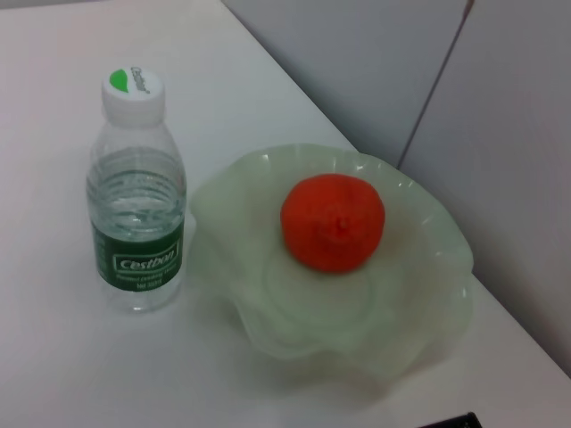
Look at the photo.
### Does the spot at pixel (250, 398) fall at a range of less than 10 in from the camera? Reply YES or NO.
NO.

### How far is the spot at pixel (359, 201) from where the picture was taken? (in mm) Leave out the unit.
423

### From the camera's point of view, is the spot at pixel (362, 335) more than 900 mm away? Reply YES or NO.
NO.

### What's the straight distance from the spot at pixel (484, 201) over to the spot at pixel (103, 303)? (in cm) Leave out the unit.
33.1

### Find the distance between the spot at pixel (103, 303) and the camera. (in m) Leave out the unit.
0.399

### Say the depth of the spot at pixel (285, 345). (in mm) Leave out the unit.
396

